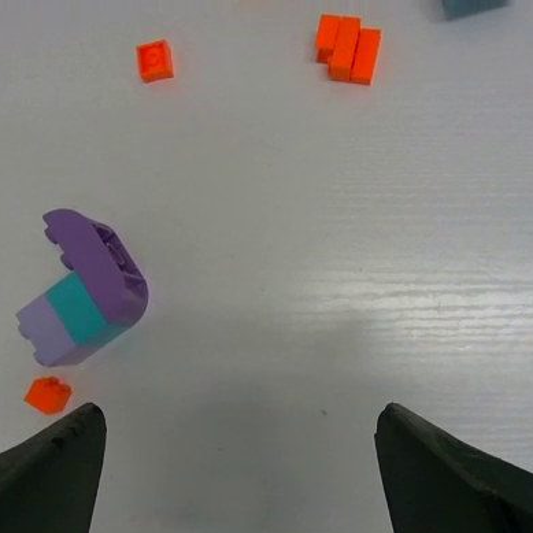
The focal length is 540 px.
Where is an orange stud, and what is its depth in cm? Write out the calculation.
Location: (152, 55)
Opposite edges: (151, 43), (158, 78)
Size in the image = √((158 − 151)² + (78 − 43)²) = 36 px
Physical size ≈ 1.9 cm
Depth = focal length × physical size ÷ size in the image = 540 × 1.9 ÷ 36 = 28.5 cm
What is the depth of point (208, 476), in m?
0.28
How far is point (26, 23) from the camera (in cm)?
29.6
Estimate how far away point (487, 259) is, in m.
0.25
